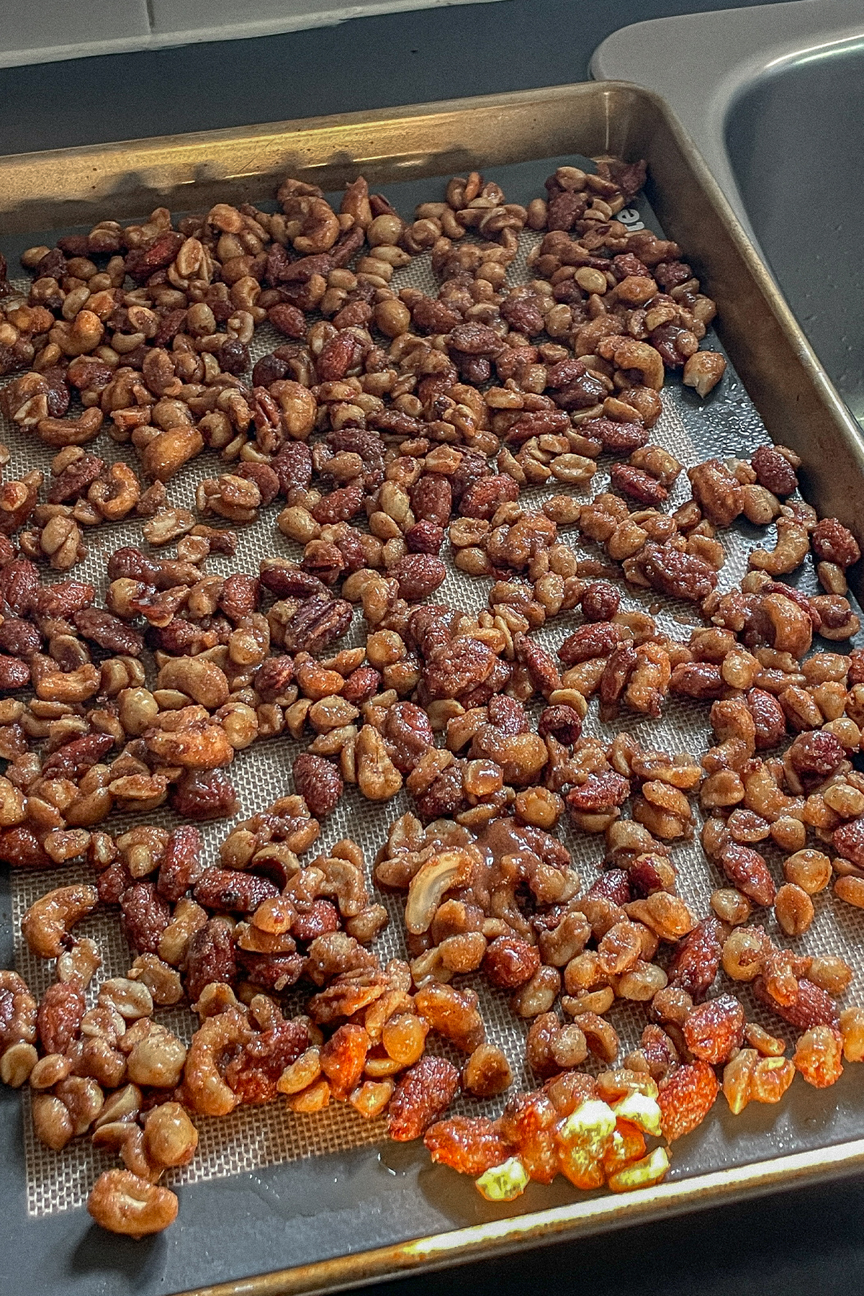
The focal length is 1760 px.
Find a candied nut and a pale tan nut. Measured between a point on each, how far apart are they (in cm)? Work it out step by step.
Candied nut: pixel (421, 1096), depth: about 45.0 cm
Pale tan nut: pixel (210, 1059), depth: about 45.3 cm
Gap across the image: about 5.5 cm
Depth gap = 45.3 - 45.0 = 0.3 cm
Total distance = sqrt(gap across the image^2 + depth gap^2) = sqrt(5.5^2 + 0.3^2) = 5.5 cm
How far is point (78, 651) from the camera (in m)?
0.537
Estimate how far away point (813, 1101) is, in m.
0.459
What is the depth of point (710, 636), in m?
0.544
